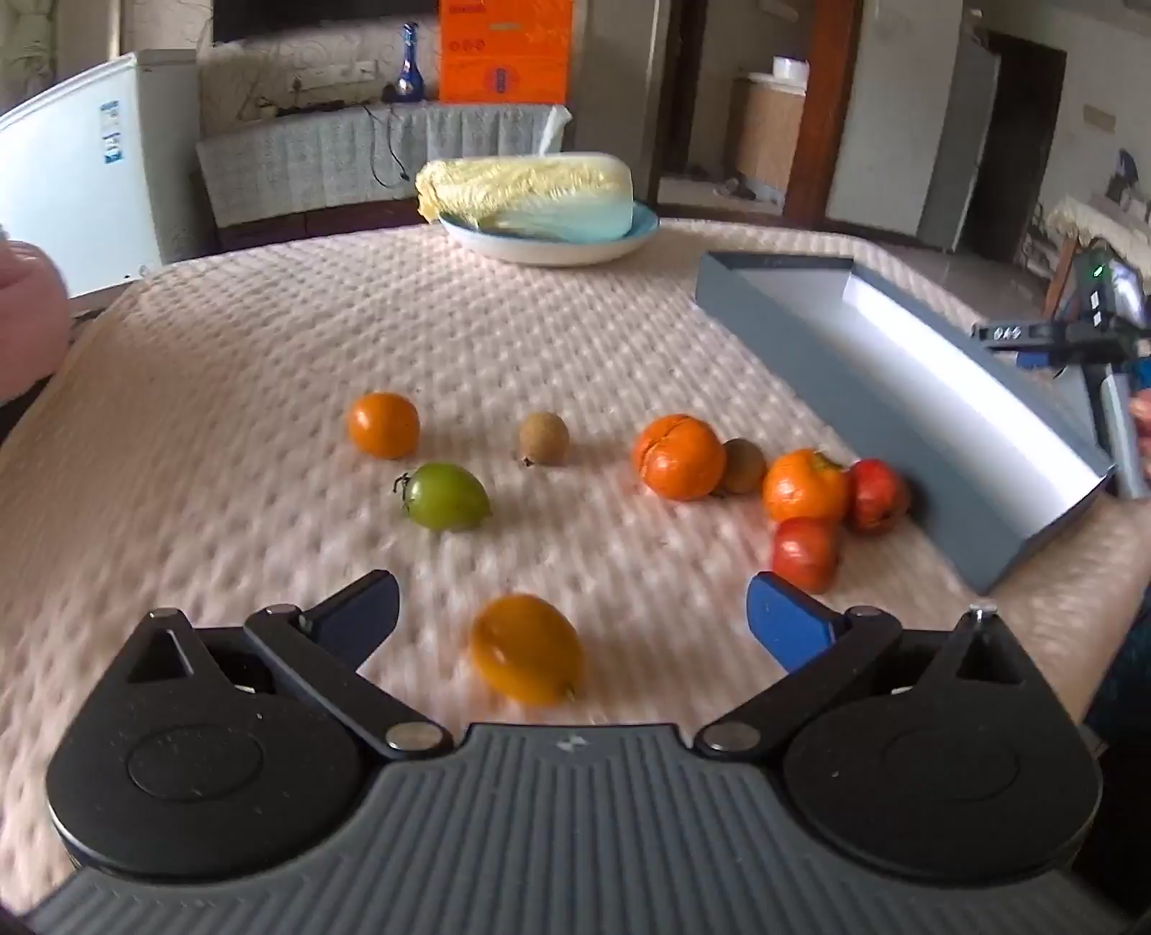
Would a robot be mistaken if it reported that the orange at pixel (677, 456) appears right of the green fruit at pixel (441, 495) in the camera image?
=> No
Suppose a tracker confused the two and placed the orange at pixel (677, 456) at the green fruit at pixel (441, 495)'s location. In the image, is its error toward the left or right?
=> Left
